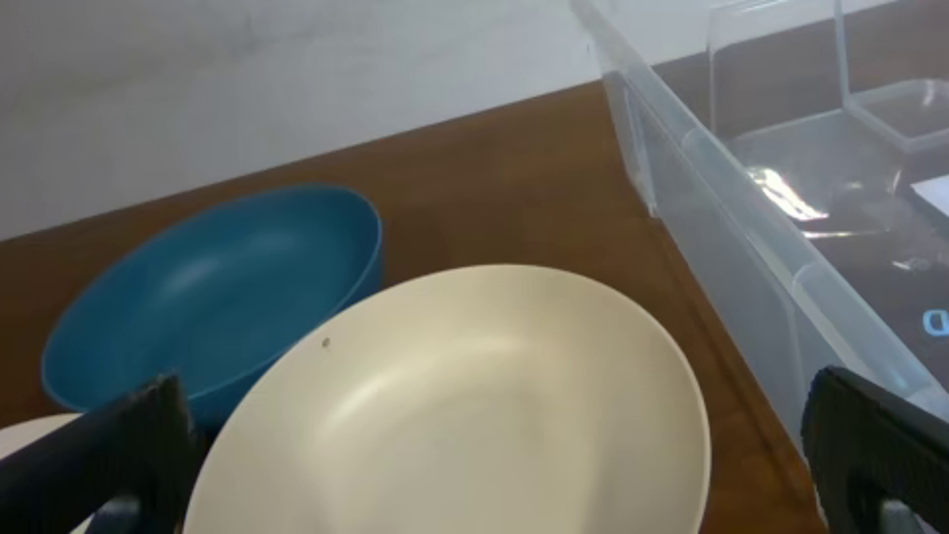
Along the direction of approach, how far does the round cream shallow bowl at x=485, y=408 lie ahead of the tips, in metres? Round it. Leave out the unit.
0.16
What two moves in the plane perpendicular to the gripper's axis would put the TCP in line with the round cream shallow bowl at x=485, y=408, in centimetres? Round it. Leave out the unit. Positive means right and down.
-1, 17
